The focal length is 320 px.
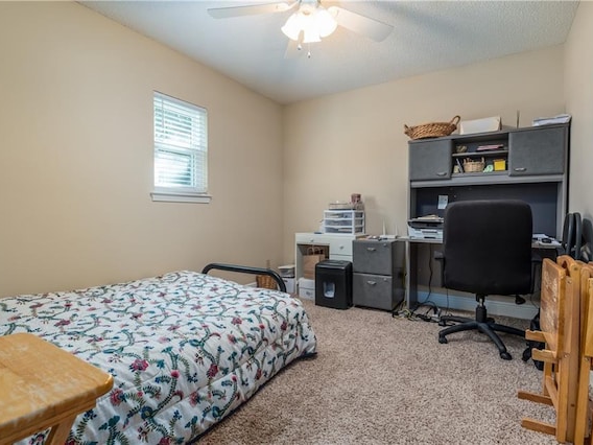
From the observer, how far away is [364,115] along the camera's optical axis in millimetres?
3872

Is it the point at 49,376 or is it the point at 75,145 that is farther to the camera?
the point at 75,145

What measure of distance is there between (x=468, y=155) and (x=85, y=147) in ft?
10.7

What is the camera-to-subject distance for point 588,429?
1.45 meters

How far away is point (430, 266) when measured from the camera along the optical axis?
11.6ft

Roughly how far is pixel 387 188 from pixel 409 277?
106 centimetres

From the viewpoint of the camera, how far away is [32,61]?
2088 mm

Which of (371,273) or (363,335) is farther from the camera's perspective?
(371,273)

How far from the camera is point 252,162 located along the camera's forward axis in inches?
156

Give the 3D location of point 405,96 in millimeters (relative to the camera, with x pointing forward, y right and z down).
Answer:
(3631, 1206, -1394)

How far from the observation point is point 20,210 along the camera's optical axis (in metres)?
2.04

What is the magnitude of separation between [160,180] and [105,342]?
6.04ft

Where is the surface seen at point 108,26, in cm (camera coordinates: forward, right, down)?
(249, -147, -152)

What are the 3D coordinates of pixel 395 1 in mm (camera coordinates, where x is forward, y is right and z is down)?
(2318, 697, -1563)

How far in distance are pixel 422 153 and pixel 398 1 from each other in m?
1.35

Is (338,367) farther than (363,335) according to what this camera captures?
No

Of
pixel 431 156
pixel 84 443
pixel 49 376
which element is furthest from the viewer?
pixel 431 156

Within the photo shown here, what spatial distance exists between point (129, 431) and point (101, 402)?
17 centimetres

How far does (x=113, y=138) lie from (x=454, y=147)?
307cm

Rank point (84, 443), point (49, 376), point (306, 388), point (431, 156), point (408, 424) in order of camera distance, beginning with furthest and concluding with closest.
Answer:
1. point (431, 156)
2. point (306, 388)
3. point (408, 424)
4. point (84, 443)
5. point (49, 376)

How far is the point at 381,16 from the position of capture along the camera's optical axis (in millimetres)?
2496

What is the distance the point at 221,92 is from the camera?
139 inches

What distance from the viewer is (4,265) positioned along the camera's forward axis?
198cm
